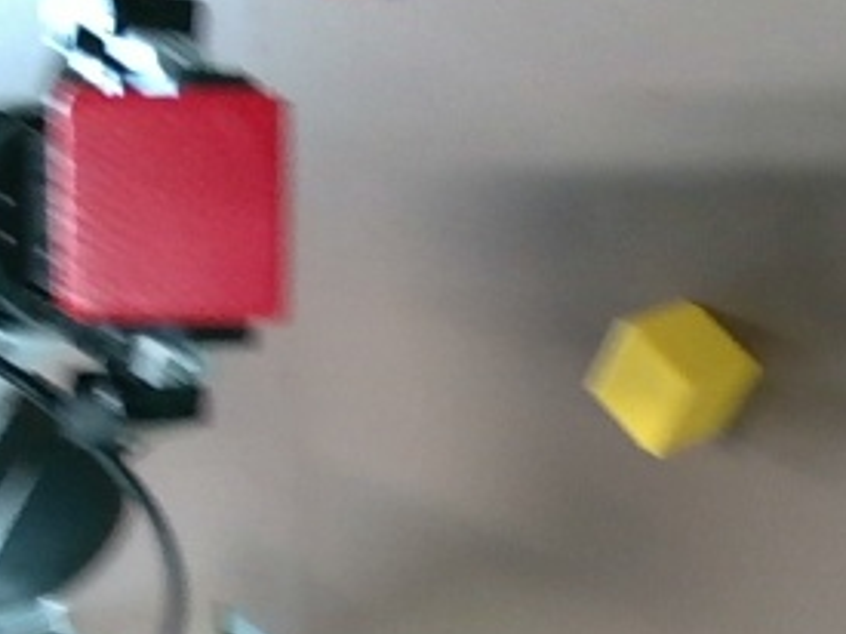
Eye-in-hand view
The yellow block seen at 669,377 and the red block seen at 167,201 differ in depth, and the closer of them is the red block.
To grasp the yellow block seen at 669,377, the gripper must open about 2.9 inches.
